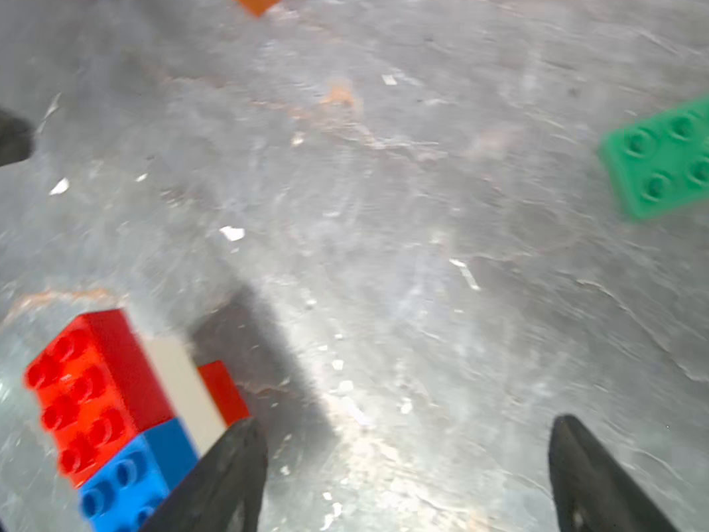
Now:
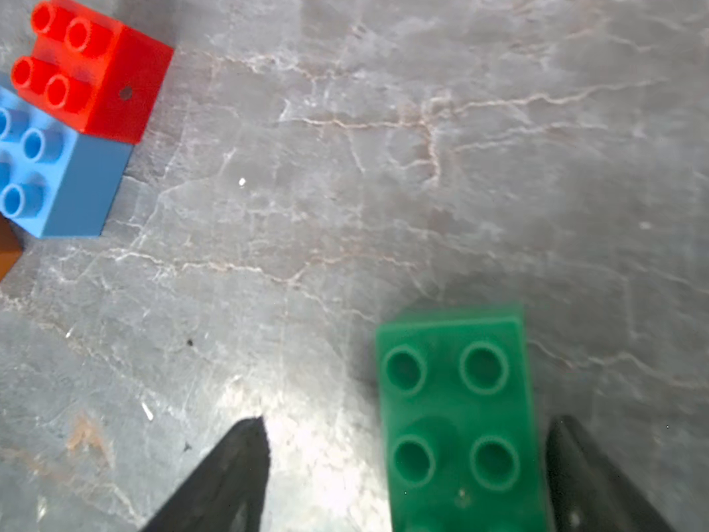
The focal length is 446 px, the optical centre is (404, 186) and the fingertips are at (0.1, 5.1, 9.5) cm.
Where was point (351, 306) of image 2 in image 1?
[544, 21]
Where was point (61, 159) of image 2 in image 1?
out of view
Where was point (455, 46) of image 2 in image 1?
out of view
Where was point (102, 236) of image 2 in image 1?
out of view
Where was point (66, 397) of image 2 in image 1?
[326, 72]
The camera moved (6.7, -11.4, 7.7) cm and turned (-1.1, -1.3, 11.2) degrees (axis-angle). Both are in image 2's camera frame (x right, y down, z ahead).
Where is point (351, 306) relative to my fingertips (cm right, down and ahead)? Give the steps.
In image 1: (544, 21)
Lens distortion: small, but non-square pixels can throw off triangulation
Depth by eye ≈ 12.0 cm
Right of the camera ≈ -1.4 cm
Down from the camera ≈ 3.0 cm
Offset = (right, down, depth) − fingertips = (-1.4, 3.0, 12.0) − (0.1, 5.1, 9.5) = (-1.5, -2.1, 2.5) cm
Between the fingers? no
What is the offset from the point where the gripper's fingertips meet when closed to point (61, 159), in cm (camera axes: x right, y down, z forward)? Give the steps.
In image 1: out of view, so can't triangulate
Depth by eye ≈ 13.0 cm
Right of the camera = (x − centre x) × depth / focal length = (61 − 404) × 13.0 / 446 = -10.0 cm
Down from the camera = (y − centre y) × depth / focal length = (159 − 186) × 13.0 / 446 = -0.8 cm
Offset = (right, down, depth) − fingertips = (-10.0, -0.8, 13.0) − (0.1, 5.1, 9.5) = (-10.1, -5.9, 3.5) cm
Between the fingers? no
